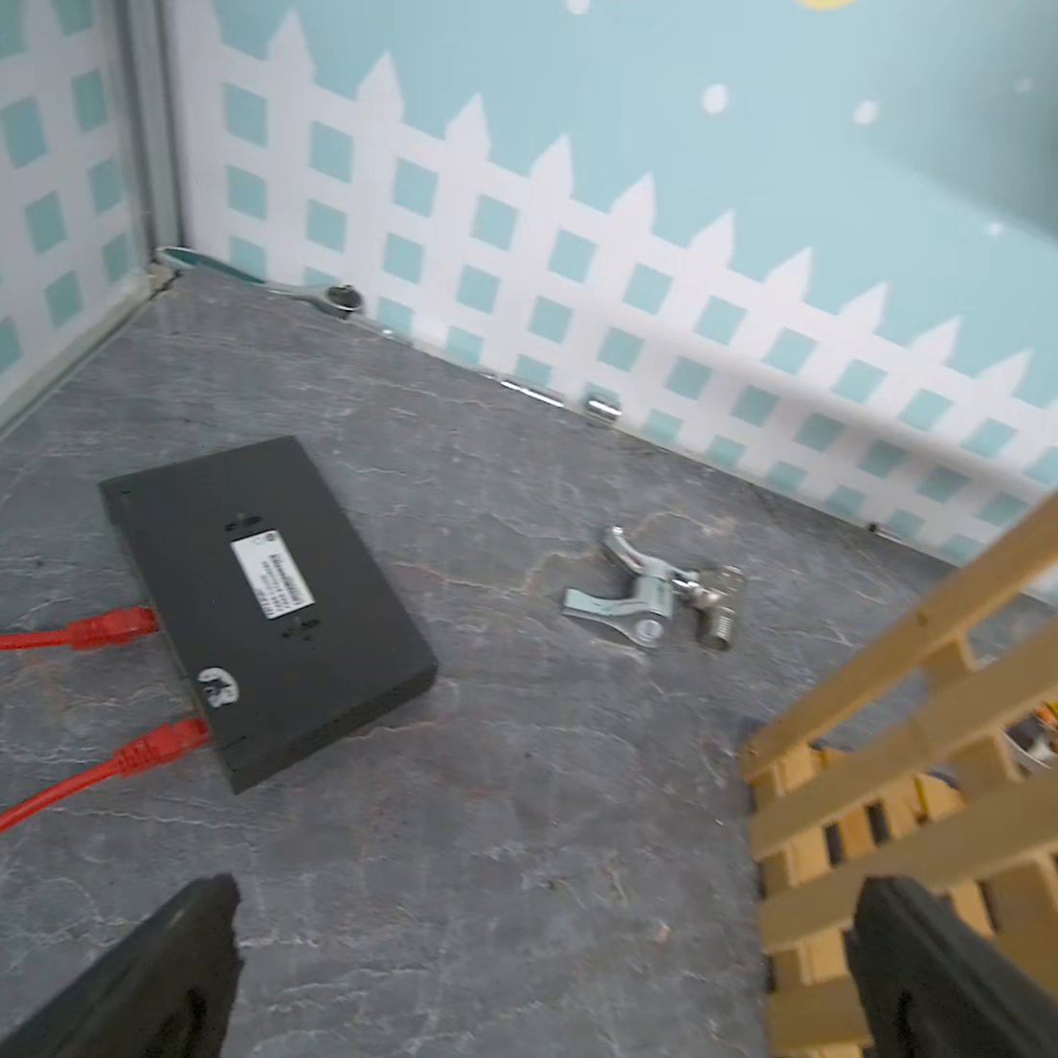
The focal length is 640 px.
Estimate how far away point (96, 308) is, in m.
0.455
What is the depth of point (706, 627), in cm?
39.7
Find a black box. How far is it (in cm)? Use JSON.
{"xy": [303, 652], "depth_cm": 29.0}
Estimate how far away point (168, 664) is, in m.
0.291
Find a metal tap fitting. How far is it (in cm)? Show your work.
Position in the image: (705, 588)
Edges: (638, 644), (667, 562)
Size in the image = √((667 - 638)² + (644 - 562)²) = 87 px
True size ≈ 5.4 cm
Depth = focal length · true size / size in the image = 640 · 5.4 / 87 = 39.7 cm
